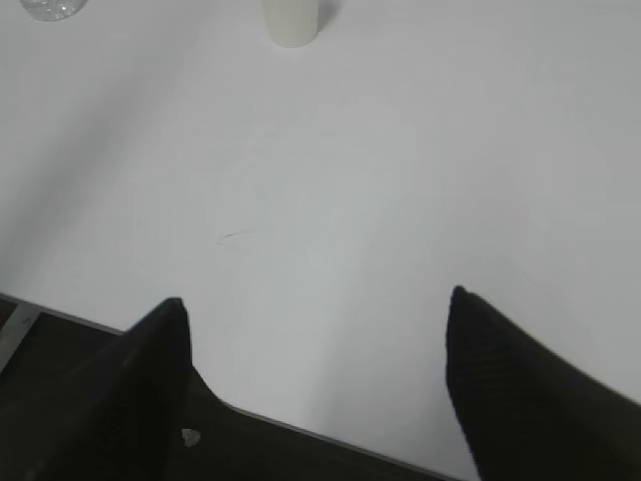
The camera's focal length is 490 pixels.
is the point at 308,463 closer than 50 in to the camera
Yes
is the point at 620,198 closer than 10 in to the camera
No
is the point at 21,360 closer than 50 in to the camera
Yes
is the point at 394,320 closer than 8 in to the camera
No
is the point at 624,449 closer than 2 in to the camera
No
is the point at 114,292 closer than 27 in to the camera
Yes
